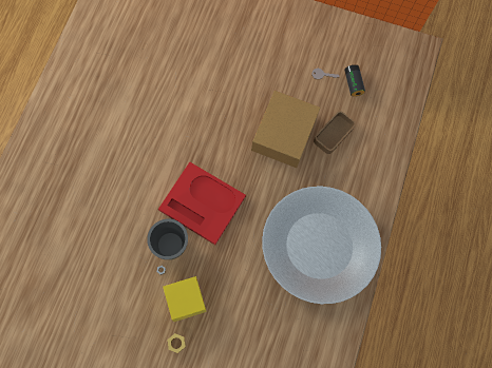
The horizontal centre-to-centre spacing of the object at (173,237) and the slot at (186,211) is 5.9cm.
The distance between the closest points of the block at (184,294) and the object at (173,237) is 3.5cm.
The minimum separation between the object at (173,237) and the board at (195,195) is 1.3cm.
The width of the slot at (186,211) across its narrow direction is 1.5cm.
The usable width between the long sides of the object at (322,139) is 3.4cm.
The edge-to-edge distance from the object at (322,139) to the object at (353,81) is 3.9cm.
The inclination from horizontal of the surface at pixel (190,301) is 0 degrees.
